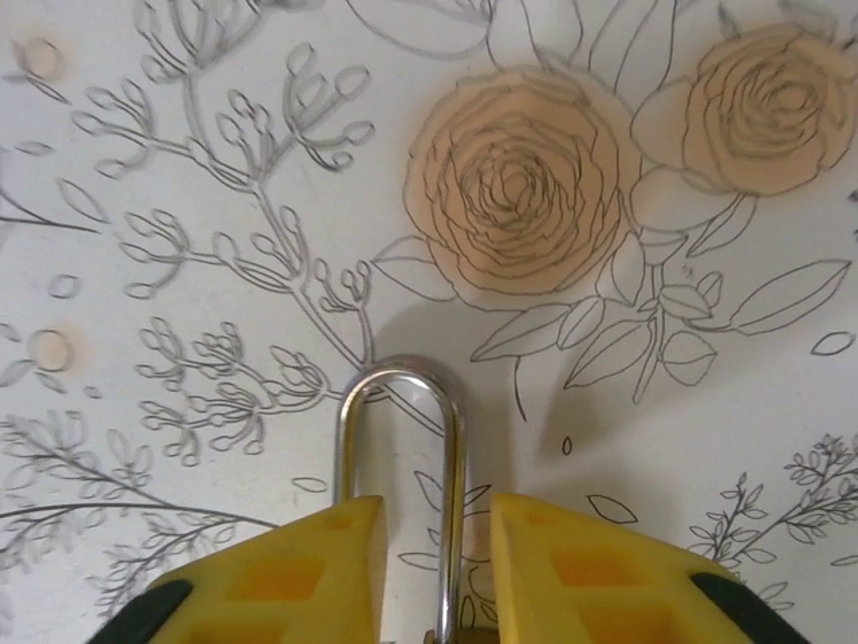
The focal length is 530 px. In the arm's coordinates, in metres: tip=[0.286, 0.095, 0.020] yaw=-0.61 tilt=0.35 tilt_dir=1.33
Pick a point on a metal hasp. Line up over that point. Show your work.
Metal hasp: pixel (409, 369)
Going straight down, the gripper lands at: (443, 504)
Gap right in the image ≈ -0.005 m
Gap up in the image ≈ 0.027 m
Image right, in the arm's axes = (cos(yaw), sin(yaw)) = (cos(-0.61), sin(-0.61)) = (0.820, -0.573)
Image up, in the arm's axes = (-sin(yaw), cos(yaw)) = (0.573, 0.820)
Move = gap right × image right + gap up × image up = -0.005 × (0.820, -0.573) + 0.027 × (0.573, 0.820) = (0.011, 0.025) m
New position = tip + move = (0.286, 0.095) + (0.011, 0.025) = (0.297, 0.120) m
Length of the move = √(0.011² + 0.025²) = 0.027 m
Lined up to begin with (within 0.02 m)? 0.027 ≥ 0.02, so no
